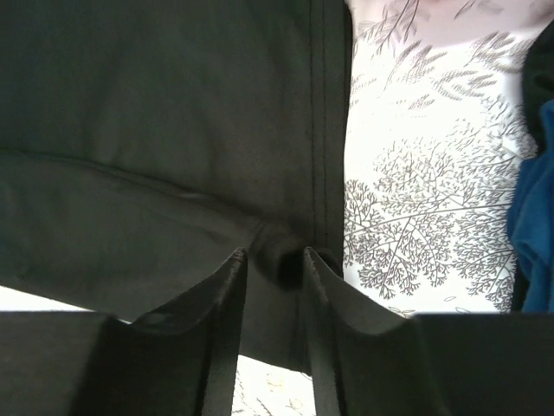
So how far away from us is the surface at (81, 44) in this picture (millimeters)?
Its depth is about 224 mm.
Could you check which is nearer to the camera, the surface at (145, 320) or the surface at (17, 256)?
The surface at (145, 320) sits closer.
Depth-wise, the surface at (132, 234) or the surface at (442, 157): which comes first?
The closer one is the surface at (442, 157).
